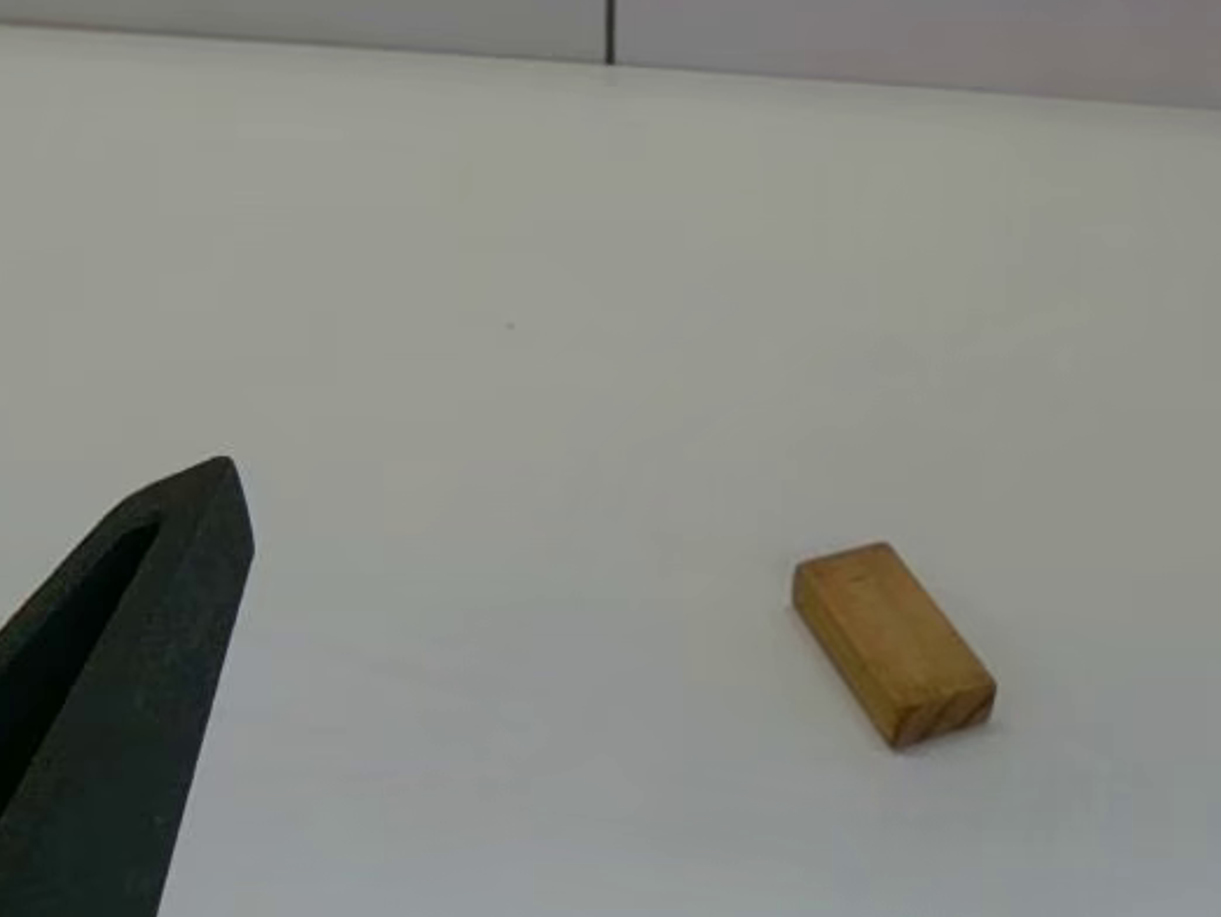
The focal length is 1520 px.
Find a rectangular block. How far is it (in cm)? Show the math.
Position in the image: (897, 646)
Edges: (841, 679), (940, 609)
Apparent span = √((940 - 841)² + (679 - 609)²) = 121 px
True span ≈ 3.1 cm
Depth = focal length × true span / apparent span = 1520 × 3.1 / 121 = 38.9 cm
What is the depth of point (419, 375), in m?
0.482
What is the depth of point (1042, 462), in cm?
45.9
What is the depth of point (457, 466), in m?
0.445
